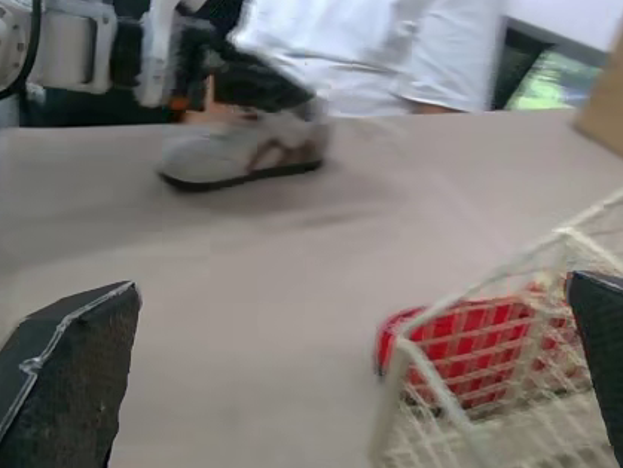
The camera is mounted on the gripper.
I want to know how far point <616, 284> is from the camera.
Approximately 9.0 centimeters.
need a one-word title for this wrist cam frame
Footwear
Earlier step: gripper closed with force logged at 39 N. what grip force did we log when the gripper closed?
The logged grip force was 39 N.
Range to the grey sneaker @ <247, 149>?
Approximately 47.4 centimeters.
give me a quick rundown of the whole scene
A robot arm at the upper left has its gripper at a grey-and-brown shoe on a pale tabletop. A white wire rack is at the lower right with a red item seen through its mesh, and someone in light-coloured clothing is behind the table. Dark gripper fingers show at both sides of the frame, and the image is a bit blurry.
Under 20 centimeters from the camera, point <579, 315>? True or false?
True.
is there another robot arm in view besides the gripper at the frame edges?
Yes, at the upper left.
